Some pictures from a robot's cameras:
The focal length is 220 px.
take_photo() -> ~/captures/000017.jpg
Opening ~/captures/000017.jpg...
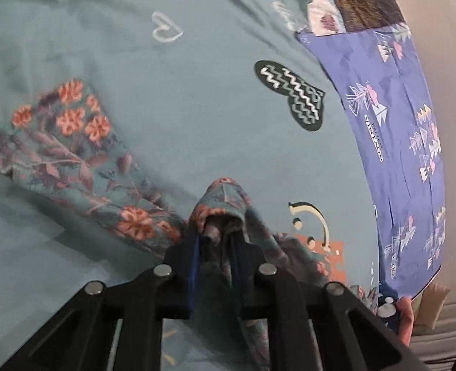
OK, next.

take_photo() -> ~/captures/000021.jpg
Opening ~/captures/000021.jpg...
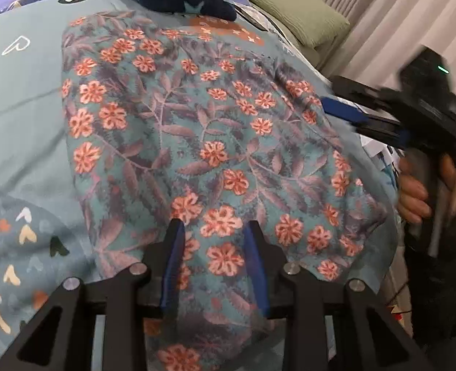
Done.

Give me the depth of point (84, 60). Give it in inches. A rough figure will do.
Approx. 5in.
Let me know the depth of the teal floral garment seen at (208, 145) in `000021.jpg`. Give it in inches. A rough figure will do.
Approx. 6in.
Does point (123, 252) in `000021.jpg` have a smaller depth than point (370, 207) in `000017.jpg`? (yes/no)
Yes.
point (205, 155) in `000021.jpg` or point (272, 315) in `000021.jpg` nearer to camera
Point (272, 315) in `000021.jpg`.
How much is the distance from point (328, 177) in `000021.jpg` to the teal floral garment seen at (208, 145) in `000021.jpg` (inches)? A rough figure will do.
Approx. 4in.
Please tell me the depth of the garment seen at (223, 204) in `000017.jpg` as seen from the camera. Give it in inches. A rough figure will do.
Approx. 5in.
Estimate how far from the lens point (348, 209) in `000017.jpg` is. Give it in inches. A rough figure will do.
Approx. 12in.
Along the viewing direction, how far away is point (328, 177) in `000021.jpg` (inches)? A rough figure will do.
Approx. 6in.
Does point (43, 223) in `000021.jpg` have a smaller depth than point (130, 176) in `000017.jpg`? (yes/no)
Yes.
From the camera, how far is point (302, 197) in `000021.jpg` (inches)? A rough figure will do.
Approx. 6in.
